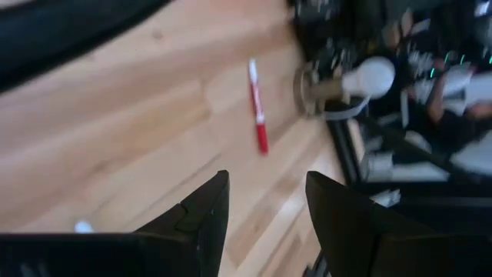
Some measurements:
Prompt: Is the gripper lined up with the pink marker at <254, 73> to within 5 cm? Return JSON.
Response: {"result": true}

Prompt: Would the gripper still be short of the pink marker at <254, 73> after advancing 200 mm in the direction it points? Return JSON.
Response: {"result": true}

